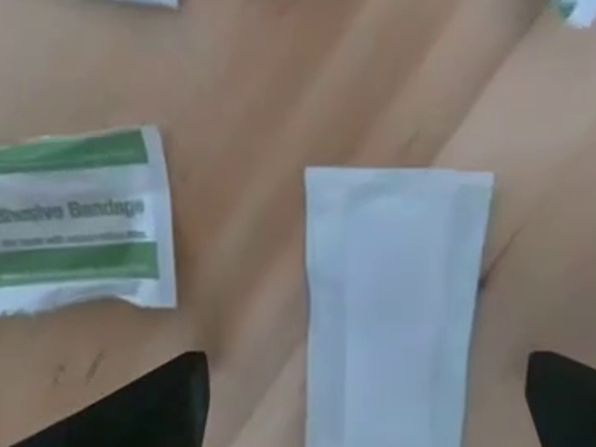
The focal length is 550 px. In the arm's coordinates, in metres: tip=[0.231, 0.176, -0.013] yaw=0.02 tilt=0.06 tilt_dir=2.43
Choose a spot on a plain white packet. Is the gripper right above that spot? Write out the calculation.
Plain white packet: at (397, 220)
Spot straight below the gripper: (374, 376)
Offset right in the image ≈ 0.004 m
Offset up in the image ≈ 0.033 m
Image right, in the arm's axes = (cos(yaw), sin(yaw)) = (cos(0.02), sin(0.02)) = (1.000, 0.020)
Image up, in the arm's axes = (-sin(yaw), cos(yaw)) = (-0.020, 1.000)
Move = offset right * image right + offset up * image up = 0.004 * (1.000, 0.020) + 0.033 * (-0.020, 1.000) = (0.003, 0.033) m
New position = tip + move = (0.231, 0.176) + (0.003, 0.033) = (0.234, 0.209) m
Distance to move = sqrt(0.003^2 + 0.033^2) = 0.033 m
Lined up (within 0.02 m)? 0.033 >= 0.02, so no
